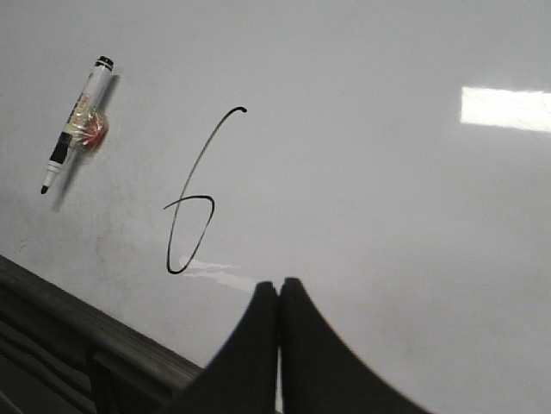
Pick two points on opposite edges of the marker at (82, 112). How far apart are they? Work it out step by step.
Physical size ≈ 14.4 cm
Opposite edges: (43, 193), (109, 58)
Apparent size = √((109 − 43)² + (193 − 58)²) = 150 px
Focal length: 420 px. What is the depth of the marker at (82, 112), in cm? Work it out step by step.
Distance from the camera = focal length × physical size / apparent size = 420 × 14.4 / 150 = 40.3 cm
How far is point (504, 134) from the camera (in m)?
0.239
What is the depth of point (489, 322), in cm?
21.6
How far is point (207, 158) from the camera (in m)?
0.339
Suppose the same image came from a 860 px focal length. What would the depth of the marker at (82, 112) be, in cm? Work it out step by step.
Distance from the camera = focal length × physical size / apparent size = 860 × 14.4 / 150 = 82.6 cm
